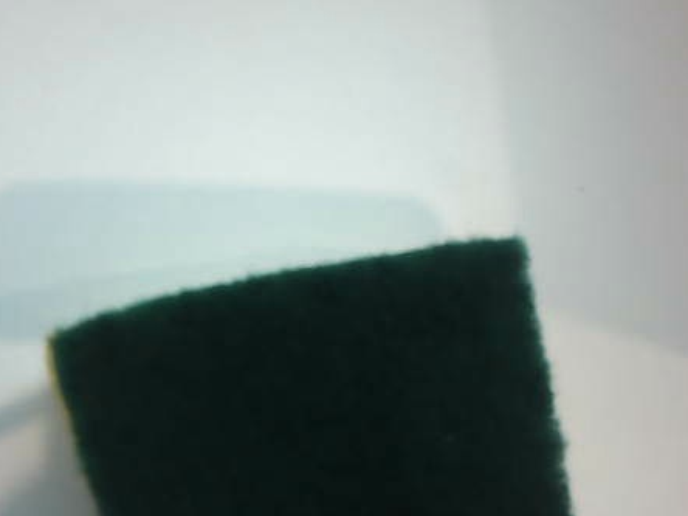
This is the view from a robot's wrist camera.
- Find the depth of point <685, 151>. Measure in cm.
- about 15.9 cm
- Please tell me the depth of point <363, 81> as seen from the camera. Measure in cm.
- about 13.6 cm
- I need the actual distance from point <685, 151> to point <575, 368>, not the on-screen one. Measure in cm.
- about 6.0 cm
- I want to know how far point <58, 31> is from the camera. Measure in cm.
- about 11.9 cm
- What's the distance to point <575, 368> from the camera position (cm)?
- about 13.6 cm
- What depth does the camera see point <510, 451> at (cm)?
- about 10.0 cm
